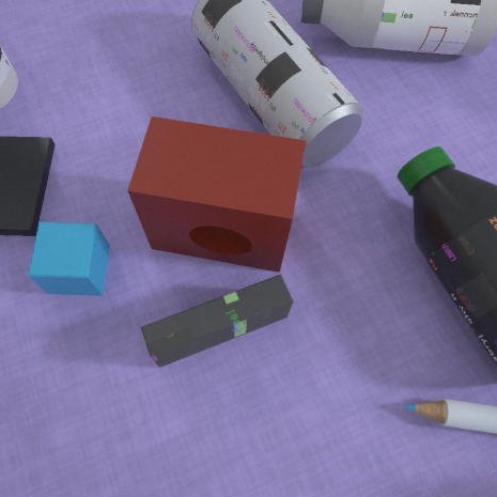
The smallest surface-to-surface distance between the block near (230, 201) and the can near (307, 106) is 2.0 cm.
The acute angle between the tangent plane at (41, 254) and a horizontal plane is 0 degrees.
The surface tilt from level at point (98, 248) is 90 degrees.
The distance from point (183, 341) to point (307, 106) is 15.1 cm.
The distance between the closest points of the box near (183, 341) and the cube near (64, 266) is 4.1 cm.
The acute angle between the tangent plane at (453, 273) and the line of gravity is 15 degrees.
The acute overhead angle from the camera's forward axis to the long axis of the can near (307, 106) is 35 degrees.
